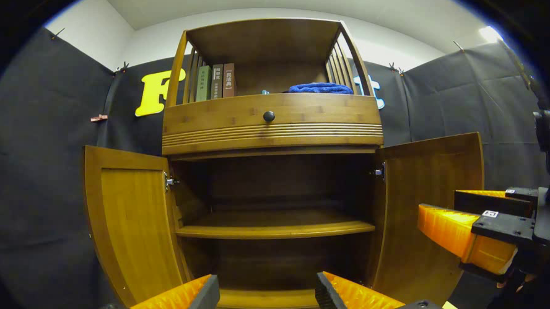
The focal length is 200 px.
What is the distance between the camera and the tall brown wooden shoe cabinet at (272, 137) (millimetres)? Close to 460 mm.
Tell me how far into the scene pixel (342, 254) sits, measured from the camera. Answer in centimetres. It's roughly 68.3 cm from the lens.
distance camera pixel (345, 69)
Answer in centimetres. Pixel (345, 69) sits about 65.5 cm away.
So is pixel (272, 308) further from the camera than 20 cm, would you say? yep
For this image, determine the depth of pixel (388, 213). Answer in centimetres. Its depth is about 38.6 cm.
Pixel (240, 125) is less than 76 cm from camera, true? yep
